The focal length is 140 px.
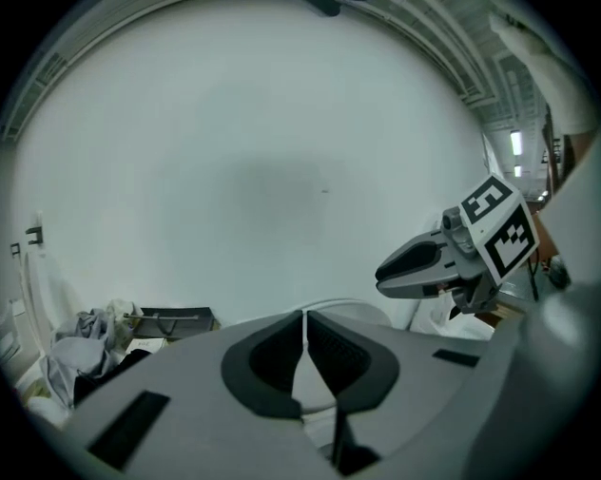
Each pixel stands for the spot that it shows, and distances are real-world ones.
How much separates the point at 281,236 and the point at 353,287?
333 millimetres

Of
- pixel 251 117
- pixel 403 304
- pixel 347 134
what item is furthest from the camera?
pixel 403 304

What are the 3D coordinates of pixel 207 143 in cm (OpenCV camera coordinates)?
(-28.1, -29.4, 34.2)

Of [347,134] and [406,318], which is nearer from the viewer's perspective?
[347,134]

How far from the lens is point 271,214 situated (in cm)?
41.5

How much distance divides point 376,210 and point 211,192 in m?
0.56

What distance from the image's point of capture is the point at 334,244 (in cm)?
47.4

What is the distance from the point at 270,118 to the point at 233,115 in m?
0.12

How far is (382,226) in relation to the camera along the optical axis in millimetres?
515

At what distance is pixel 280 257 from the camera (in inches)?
17.17

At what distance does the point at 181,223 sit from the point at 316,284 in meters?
0.47

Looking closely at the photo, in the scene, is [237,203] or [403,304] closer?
[237,203]

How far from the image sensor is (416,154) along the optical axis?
52.4 cm

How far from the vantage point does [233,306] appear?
0.42 meters

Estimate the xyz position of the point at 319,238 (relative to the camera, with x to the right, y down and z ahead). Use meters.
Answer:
(0.060, -0.006, 0.458)

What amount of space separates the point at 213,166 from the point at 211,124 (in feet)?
0.48

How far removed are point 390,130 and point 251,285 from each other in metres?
0.83

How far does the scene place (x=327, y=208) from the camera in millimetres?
453

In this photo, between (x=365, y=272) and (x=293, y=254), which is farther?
(x=365, y=272)

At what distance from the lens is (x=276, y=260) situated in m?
0.43

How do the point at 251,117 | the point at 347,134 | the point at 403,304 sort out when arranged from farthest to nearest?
the point at 403,304 > the point at 347,134 > the point at 251,117

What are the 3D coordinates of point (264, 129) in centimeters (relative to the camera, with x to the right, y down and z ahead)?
(-11.1, -34.3, 37.5)

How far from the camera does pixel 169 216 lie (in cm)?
34.4
